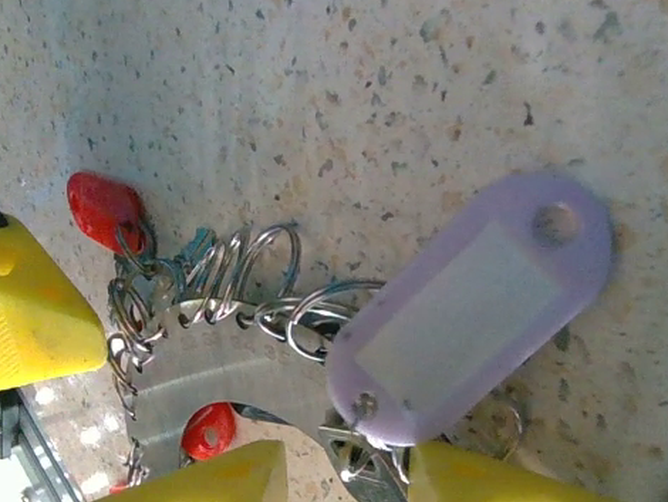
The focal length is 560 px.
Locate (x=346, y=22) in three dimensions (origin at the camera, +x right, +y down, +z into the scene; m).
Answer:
(0.002, -0.041, 0.101)

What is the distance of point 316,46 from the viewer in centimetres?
10.7

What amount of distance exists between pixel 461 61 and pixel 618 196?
0.104ft

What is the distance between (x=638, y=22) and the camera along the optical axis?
2.76 inches

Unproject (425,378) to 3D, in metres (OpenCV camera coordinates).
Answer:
(0.014, 0.020, 0.085)

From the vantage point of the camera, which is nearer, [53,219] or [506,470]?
[506,470]

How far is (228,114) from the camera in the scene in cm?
13.0

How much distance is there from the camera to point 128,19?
14.9 centimetres

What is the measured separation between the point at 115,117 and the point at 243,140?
0.060 metres

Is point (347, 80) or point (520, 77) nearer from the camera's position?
point (520, 77)

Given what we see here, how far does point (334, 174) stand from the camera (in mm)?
111

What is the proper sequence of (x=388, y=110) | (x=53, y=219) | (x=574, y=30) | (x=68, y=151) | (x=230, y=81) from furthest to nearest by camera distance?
(x=53, y=219) → (x=68, y=151) → (x=230, y=81) → (x=388, y=110) → (x=574, y=30)

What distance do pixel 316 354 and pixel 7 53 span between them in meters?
0.176

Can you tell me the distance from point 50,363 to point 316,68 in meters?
0.088

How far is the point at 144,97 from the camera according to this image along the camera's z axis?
15.2 centimetres

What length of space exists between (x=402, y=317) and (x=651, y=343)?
36 mm

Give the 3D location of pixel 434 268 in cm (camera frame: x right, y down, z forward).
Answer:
(1.5, 0.3, 8.6)

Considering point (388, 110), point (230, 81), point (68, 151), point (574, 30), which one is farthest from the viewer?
point (68, 151)

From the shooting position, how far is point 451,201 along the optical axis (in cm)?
9.5

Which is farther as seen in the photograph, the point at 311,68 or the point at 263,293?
the point at 263,293

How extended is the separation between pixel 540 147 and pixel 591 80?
0.011 meters

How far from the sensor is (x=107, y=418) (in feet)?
0.755

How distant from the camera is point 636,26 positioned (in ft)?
0.231
